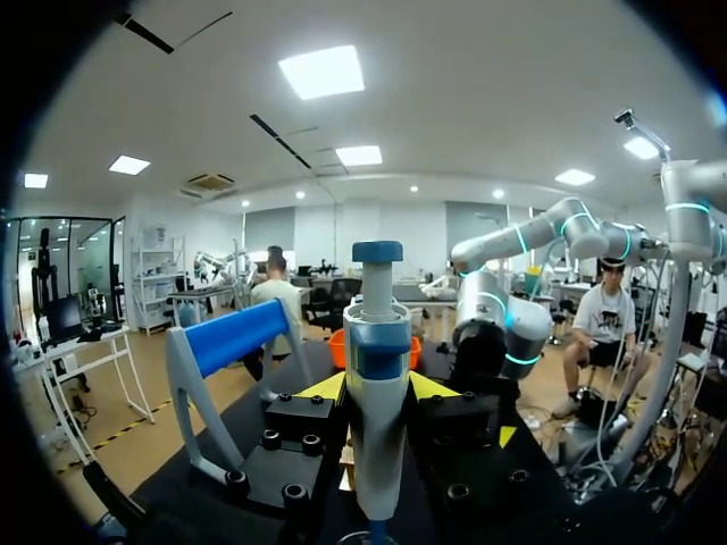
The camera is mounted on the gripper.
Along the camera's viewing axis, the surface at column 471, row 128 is 2.25 m out.
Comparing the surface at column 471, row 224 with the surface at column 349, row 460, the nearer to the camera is the surface at column 349, row 460.
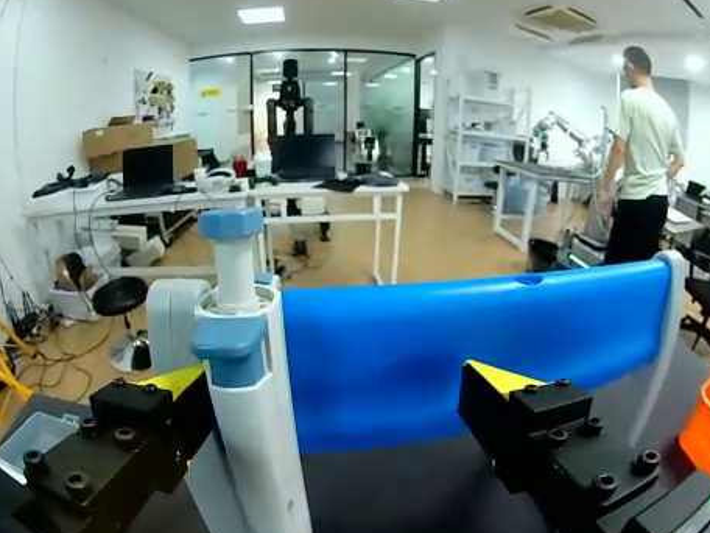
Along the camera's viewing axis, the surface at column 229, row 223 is 0.08 m out.
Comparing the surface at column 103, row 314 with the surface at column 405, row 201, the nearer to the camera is the surface at column 103, row 314.
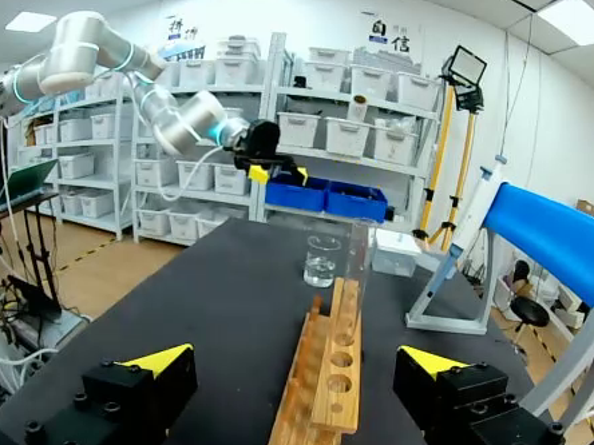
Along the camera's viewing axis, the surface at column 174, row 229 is 2.20 m out.
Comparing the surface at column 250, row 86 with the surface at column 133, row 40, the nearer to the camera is the surface at column 250, row 86.
